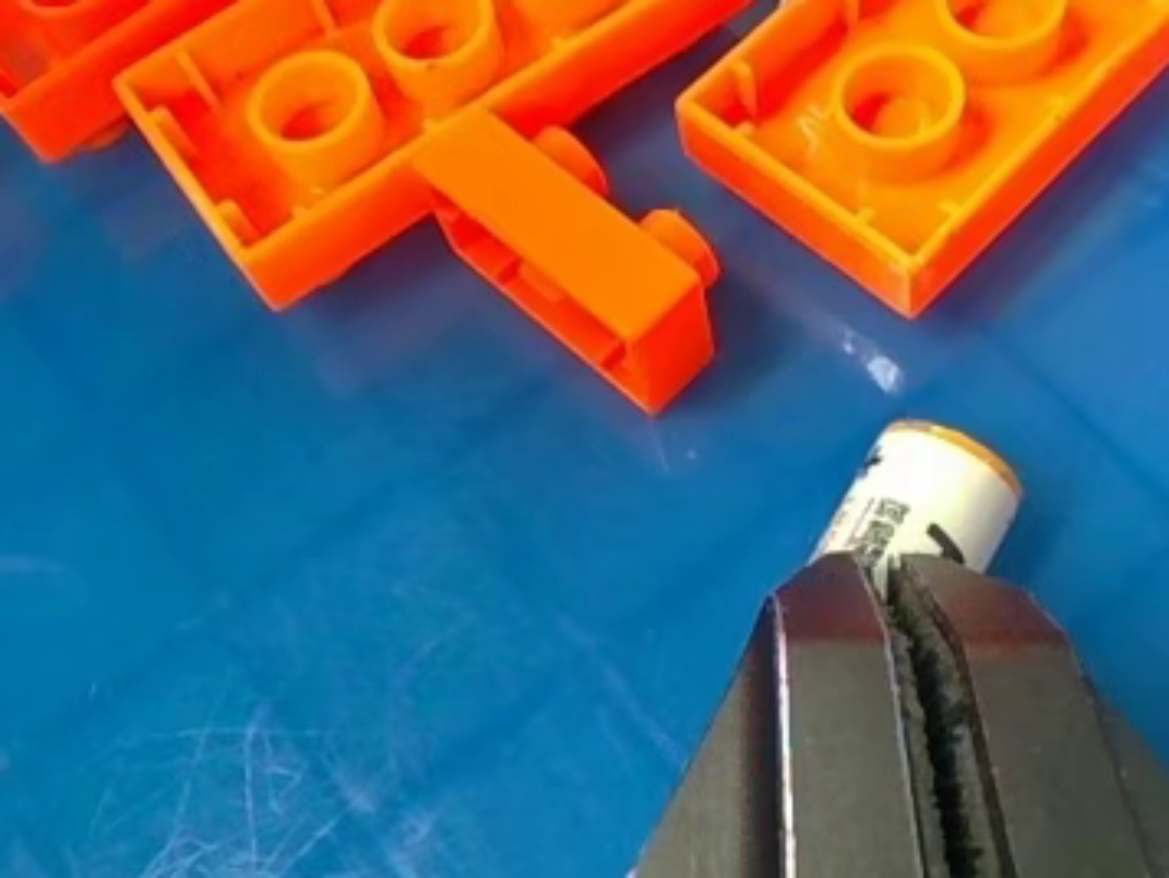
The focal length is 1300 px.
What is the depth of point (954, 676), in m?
0.077
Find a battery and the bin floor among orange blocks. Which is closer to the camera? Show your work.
Battery: pixel (921, 502), depth ≈ 11.9 cm
Bin floor among orange blocks: pixel (430, 40), depth ≈ 14.3 cm
Comparison: 11.9 < 14.3
Answer: battery
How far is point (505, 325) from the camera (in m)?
0.139
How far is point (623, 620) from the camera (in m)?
0.126
